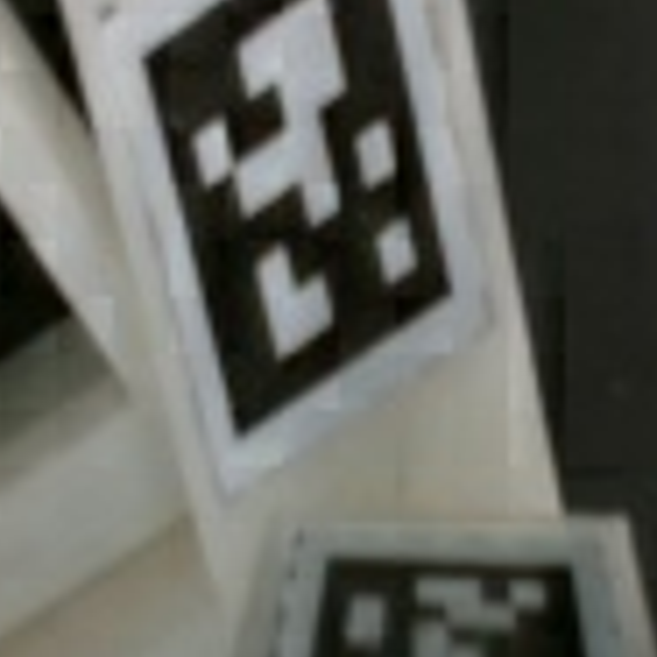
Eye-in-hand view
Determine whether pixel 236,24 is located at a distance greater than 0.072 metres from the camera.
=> yes
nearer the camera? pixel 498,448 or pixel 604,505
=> Pixel 498,448 is closest.
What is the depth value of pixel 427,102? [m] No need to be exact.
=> Maybe 0.13 metres.
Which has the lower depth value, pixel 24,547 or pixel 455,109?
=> Pretty sure it's pixel 455,109.
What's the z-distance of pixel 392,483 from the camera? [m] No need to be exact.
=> Estimated at 0.14 metres.
